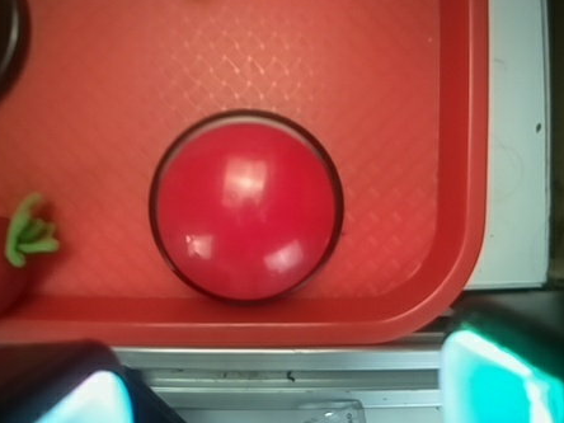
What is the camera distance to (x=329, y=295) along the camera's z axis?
0.202 m

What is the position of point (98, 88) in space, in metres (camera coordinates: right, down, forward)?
(-0.085, -0.057, 0.192)

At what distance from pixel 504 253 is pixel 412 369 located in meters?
0.078

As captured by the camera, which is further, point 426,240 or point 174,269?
point 426,240

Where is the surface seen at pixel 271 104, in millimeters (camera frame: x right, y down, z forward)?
(-5, -50, 197)

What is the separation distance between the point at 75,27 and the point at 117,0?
2.3 cm

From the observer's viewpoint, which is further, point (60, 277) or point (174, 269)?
point (60, 277)

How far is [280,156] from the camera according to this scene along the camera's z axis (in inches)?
6.36

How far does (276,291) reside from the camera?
169 mm

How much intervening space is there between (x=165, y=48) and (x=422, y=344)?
7.19 inches

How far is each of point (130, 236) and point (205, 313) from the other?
50 mm

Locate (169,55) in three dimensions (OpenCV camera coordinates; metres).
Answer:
(-0.052, -0.072, 0.193)

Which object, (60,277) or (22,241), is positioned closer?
(22,241)

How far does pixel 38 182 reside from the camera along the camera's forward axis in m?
0.192

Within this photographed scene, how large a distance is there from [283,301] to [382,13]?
14.6 centimetres

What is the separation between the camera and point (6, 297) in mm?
169

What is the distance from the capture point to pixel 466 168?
189mm

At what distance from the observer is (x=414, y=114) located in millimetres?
201

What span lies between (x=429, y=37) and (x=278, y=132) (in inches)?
3.85

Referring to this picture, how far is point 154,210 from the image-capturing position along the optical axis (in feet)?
0.550

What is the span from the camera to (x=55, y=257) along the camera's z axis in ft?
0.635
